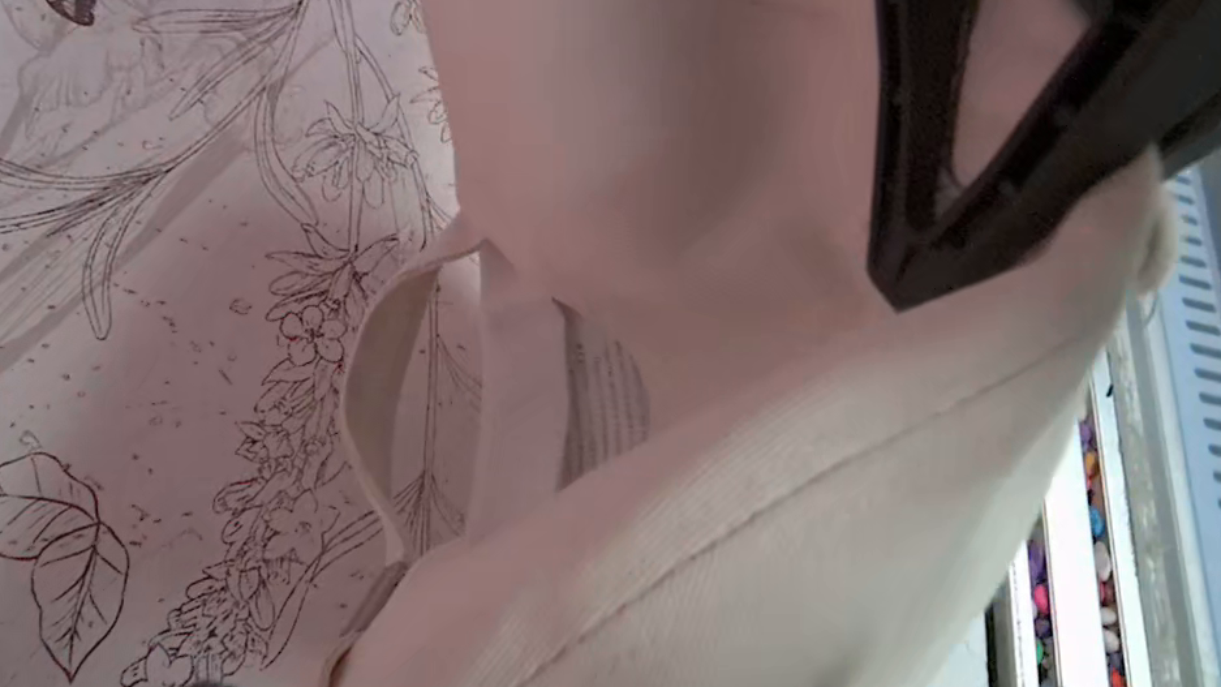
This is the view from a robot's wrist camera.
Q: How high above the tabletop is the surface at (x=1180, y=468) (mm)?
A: Its height is 0 millimeters.
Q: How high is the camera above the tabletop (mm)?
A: It's 306 millimeters up.
